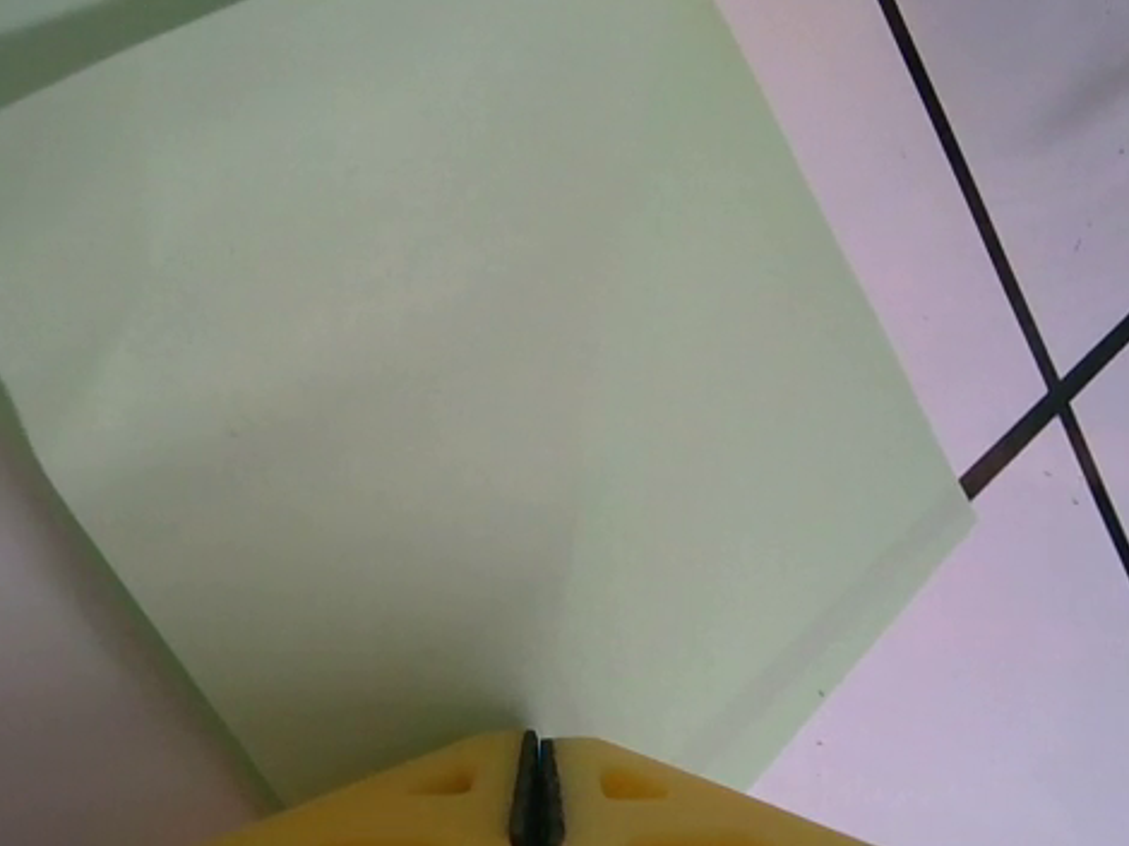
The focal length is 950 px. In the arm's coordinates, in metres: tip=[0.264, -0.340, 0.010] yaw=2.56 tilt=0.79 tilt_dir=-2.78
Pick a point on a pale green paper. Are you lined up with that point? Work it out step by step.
Pale green paper: at (414, 306)
Spot straight below the gripper: (519, 773)
Offset right in the image ~ -0.013 m
Offset up in the image ~ 0.047 m
Image right, in the arm's axes = (cos(yaw), sin(yaw)) = (cos(2.56), sin(2.56)) = (-0.836, 0.549)
Image up, in the arm's axes = (-sin(yaw), cos(yaw)) = (-0.549, -0.836)
Move = offset right * image right + offset up * image up = -0.013 * (-0.836, 0.549) + 0.047 * (-0.549, -0.836) = (-0.015, -0.046) m
Target = tip + move = (0.264, -0.340) + (-0.015, -0.046) = (0.249, -0.386) m
Length of the move = sqrt((-0.015)**2 + (-0.046)**2) = 0.048 m
Lined up (within 0.02 m)? 0.048 >= 0.02, so no
